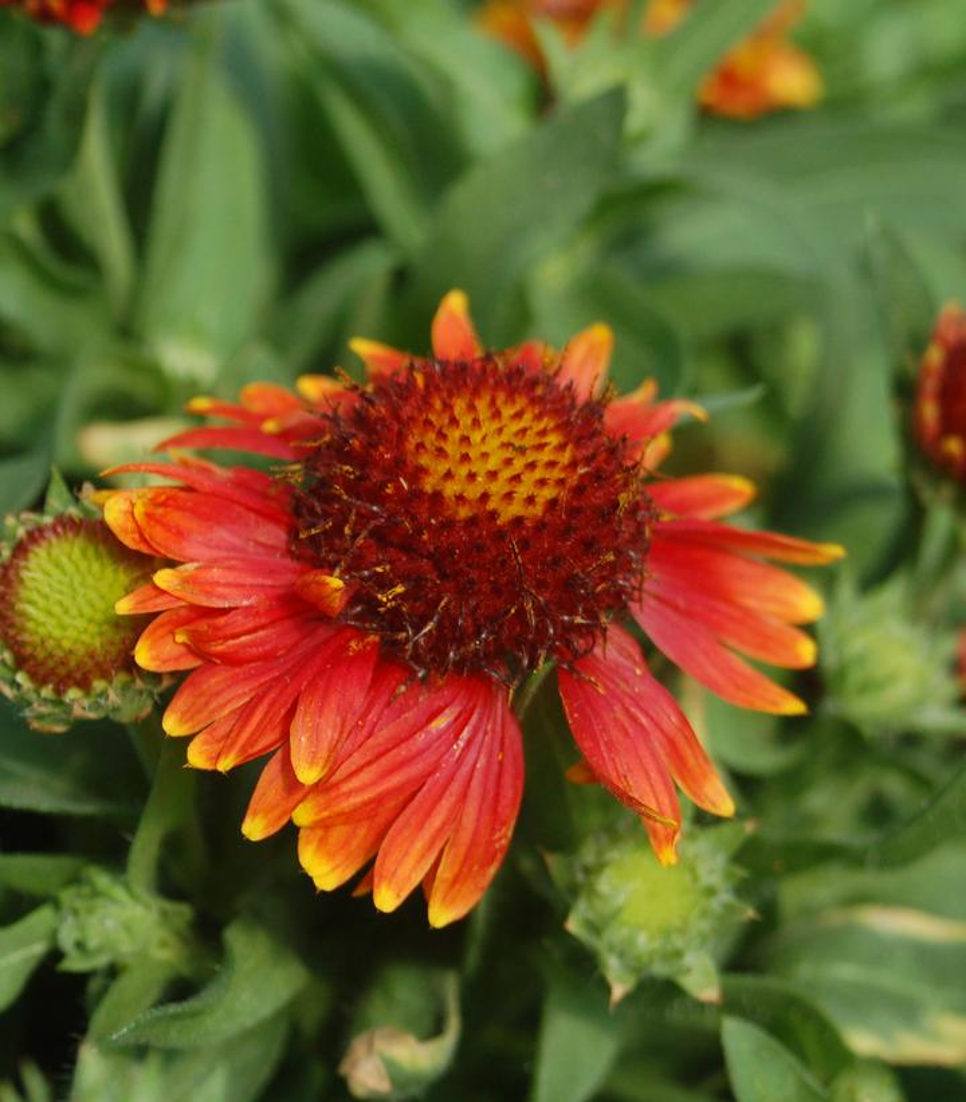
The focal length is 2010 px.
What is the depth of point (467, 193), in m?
0.247
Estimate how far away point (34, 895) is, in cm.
19.9
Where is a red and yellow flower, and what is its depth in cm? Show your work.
Location: (448, 603)
Opposite edges: (121, 608), (813, 592)
Size in pixels = √((813 − 121)² + (608 − 592)²) = 692 px
Real size ≈ 6.2 cm
Distance from the camera = focal length × real size ÷ size in pixels = 2010 × 6.2 ÷ 692 = 18.0 cm
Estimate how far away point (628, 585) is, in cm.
19.0
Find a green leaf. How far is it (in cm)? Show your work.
Location: (205, 227)
Opposite edges: (197, 380), (211, 42)
Size in pixels = √((211 − 197)² + (380 − 42)²) = 338 px
Real size ≈ 4.5 cm
Distance from the camera = focal length × real size ÷ size in pixels = 2010 × 4.5 ÷ 338 = 26.8 cm
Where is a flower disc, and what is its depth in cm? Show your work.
Location: (475, 517)
Opposite edges: (303, 463), (641, 568)
Size in pixels = √((641 − 303)² + (568 − 463)²) = 354 px
Real size ≈ 3.2 cm
Distance from the camera = focal length × real size ÷ size in pixels = 2010 × 3.2 ÷ 354 = 18.2 cm
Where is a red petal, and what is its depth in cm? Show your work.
Location: (480, 822)
Opposite edges: (446, 924), (502, 693)
Size in pixels = √((502 − 446)² + (924 − 693)²) = 238 px
Real size ≈ 2.1 cm
Distance from the camera = focal length × real size ÷ size in pixels = 2010 × 2.1 ÷ 238 = 17.7 cm
